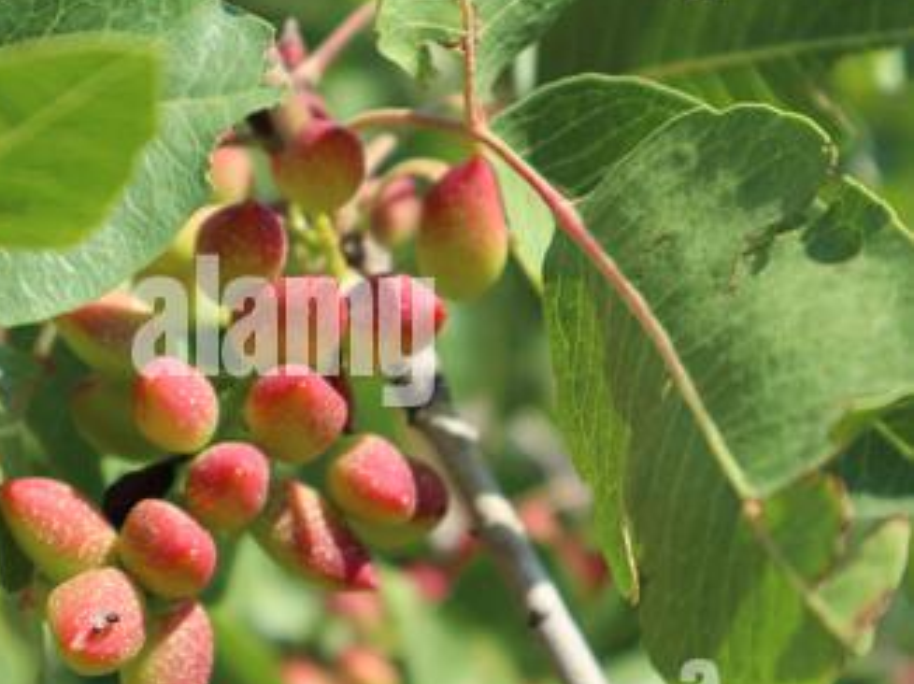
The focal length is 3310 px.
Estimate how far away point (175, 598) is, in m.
0.48
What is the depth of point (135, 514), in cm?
47.9
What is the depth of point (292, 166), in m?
0.51
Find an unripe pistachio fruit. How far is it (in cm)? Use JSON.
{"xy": [172, 674], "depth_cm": 47.5}
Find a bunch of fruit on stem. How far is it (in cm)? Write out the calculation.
Position in the image: (256, 421)
Opposite edges: (93, 674), (396, 175)
Size in pixels = √((396 - 93)² + (674 - 175)²) = 584 px
True size ≈ 8.7 cm
Depth = focal length · true size / size in pixels = 3310 · 8.7 / 584 = 49.3 cm
